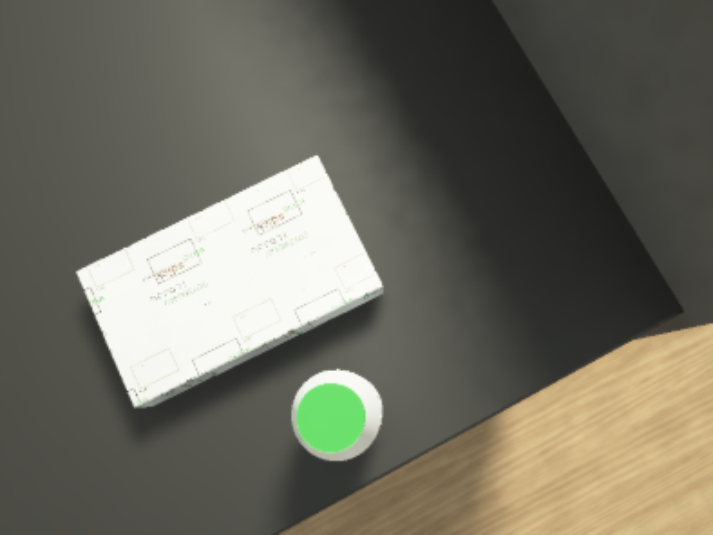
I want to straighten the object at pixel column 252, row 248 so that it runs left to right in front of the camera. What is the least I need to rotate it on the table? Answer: 26°
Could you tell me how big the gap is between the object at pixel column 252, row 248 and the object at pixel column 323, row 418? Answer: 3.0 cm
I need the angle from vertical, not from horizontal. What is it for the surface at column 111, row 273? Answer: 90°
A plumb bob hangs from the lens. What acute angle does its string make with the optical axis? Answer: 9°
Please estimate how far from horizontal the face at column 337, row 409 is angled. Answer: 0°
